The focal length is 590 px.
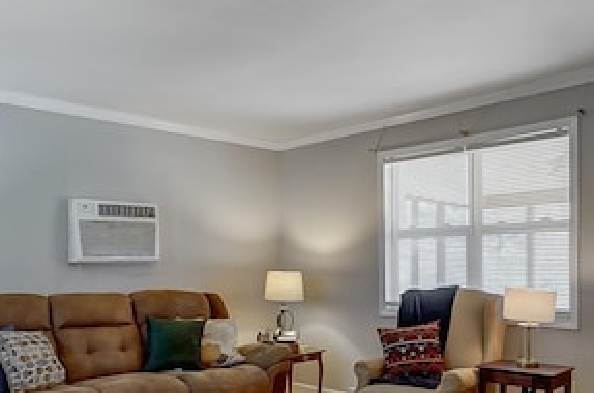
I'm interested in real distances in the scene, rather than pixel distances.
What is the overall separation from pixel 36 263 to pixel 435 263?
9.59 ft

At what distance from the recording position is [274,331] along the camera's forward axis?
16.7 ft

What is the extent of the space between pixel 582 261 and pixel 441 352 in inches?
41.1

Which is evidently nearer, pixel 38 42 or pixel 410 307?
pixel 38 42

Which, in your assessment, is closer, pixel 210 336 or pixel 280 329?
pixel 210 336

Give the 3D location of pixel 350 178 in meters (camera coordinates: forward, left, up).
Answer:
(5.09, -0.47, 0.12)

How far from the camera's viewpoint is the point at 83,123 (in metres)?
4.56

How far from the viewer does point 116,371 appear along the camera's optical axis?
12.8 ft

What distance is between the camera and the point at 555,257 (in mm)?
3737

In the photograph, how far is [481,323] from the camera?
3700 millimetres

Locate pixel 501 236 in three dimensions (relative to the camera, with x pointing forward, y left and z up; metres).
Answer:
(4.04, -1.44, -0.30)

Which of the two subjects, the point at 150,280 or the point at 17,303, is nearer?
the point at 17,303

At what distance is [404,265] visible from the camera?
467cm

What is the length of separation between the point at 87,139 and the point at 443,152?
267 cm

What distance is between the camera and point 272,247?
18.5ft

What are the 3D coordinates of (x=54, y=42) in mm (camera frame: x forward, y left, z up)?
(3283, 1267, 782)

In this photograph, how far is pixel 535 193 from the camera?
3.89 m

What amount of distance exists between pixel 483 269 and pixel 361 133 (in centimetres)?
160

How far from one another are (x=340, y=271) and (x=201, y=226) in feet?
4.16

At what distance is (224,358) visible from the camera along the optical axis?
4.14m

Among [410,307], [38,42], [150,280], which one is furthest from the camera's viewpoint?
[150,280]

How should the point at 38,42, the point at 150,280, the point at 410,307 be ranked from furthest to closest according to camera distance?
the point at 150,280
the point at 410,307
the point at 38,42

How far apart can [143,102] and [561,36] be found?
2792mm
